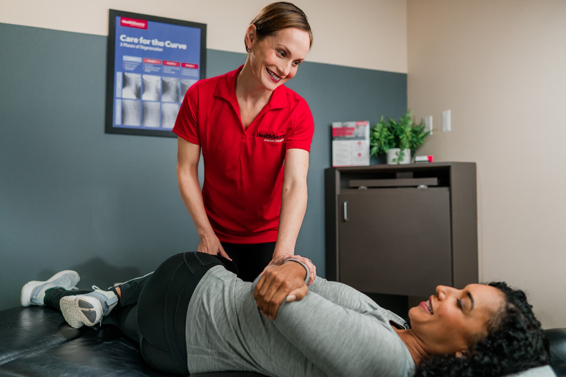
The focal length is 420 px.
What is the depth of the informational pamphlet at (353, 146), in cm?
286.7
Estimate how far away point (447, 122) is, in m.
2.717
